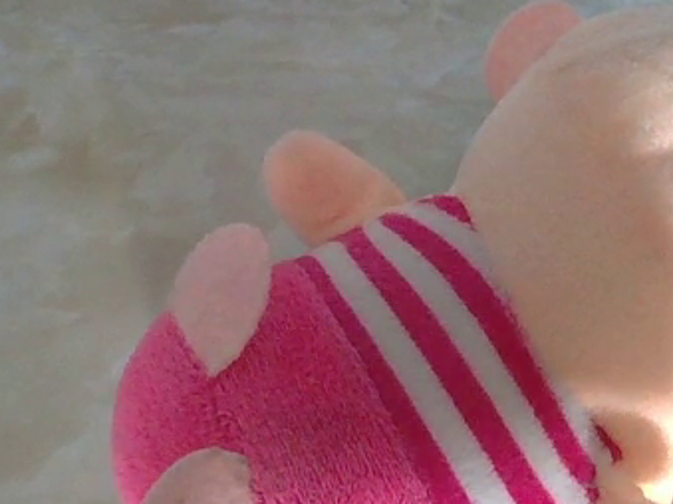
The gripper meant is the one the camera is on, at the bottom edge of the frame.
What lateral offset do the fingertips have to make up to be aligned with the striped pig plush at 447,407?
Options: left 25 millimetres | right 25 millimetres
right 25 millimetres
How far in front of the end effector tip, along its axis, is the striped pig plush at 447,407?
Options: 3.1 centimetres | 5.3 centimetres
3.1 centimetres
